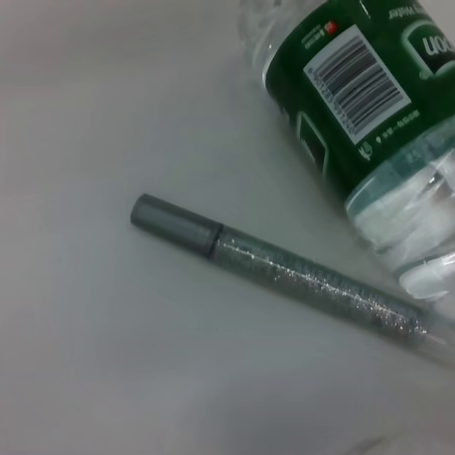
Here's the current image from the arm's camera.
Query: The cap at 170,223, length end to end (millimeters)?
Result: 33
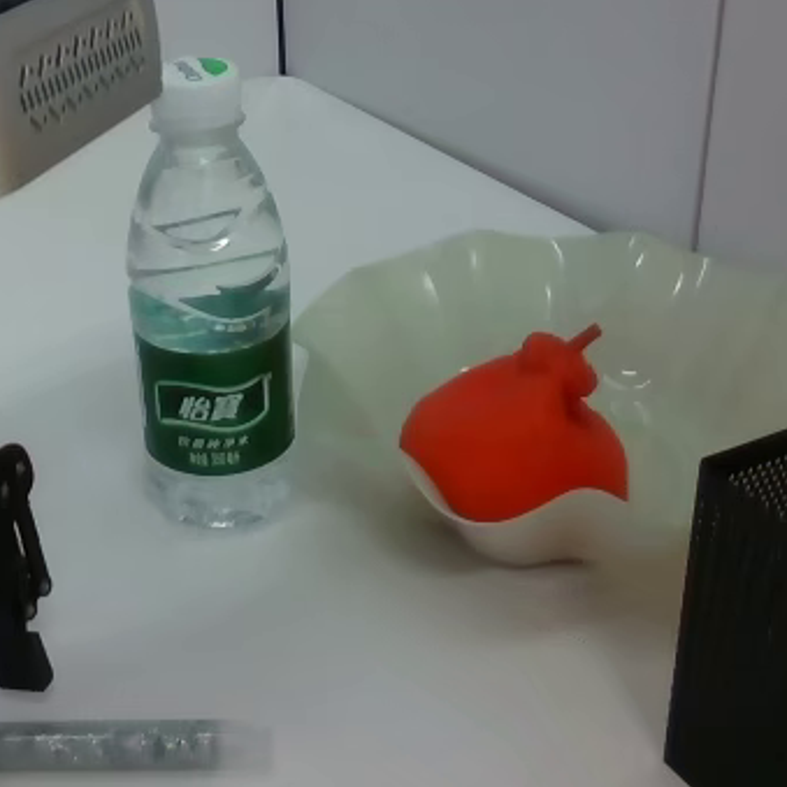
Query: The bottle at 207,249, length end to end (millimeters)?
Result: 180
